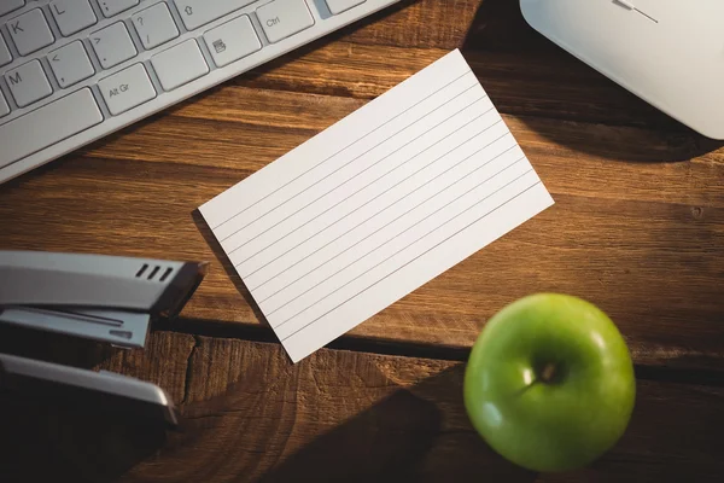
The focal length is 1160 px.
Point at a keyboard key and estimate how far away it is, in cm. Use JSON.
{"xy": [232, 41], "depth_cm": 48.0}
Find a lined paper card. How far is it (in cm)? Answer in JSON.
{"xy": [377, 205], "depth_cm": 49.7}
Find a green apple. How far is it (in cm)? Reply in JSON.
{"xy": [550, 383], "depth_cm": 44.4}
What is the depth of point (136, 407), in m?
0.469
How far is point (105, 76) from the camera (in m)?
0.476
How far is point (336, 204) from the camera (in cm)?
49.7
